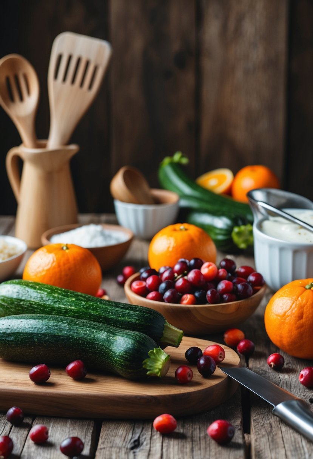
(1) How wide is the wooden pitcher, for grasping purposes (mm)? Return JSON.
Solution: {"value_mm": 86}
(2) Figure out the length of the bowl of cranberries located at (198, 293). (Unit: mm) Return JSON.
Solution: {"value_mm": 145}
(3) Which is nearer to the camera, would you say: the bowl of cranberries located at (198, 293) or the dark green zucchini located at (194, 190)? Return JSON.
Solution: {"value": "bowl of cranberries"}
